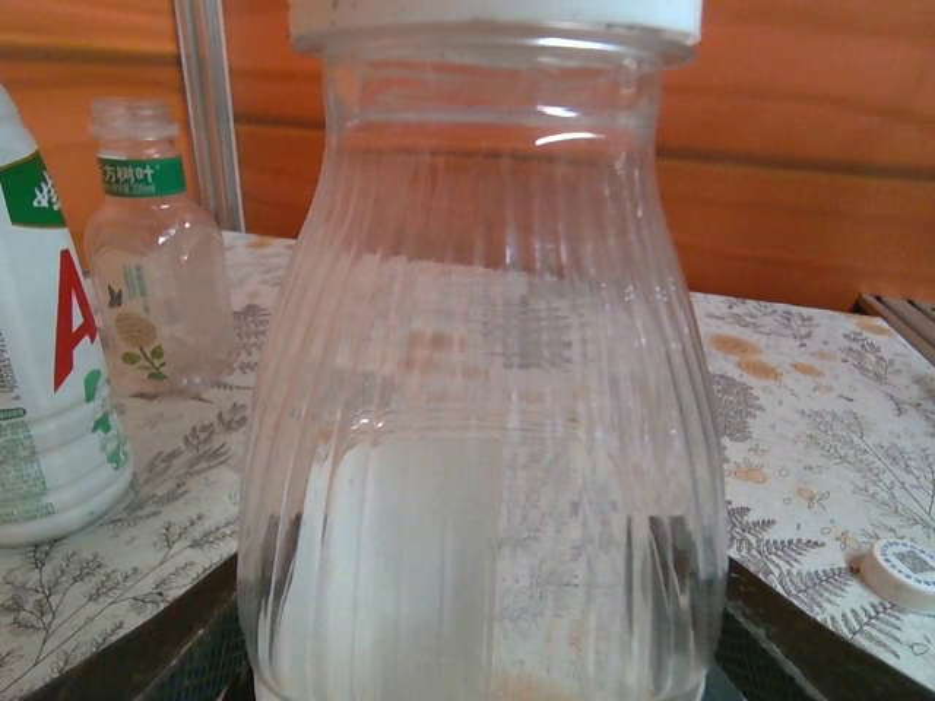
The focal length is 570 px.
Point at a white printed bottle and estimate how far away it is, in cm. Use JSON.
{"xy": [44, 380], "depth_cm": 20.6}
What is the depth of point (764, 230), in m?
0.570
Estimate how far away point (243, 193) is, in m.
0.697
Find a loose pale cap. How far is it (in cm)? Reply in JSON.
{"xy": [905, 571], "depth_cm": 22.7}
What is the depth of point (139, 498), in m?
0.257
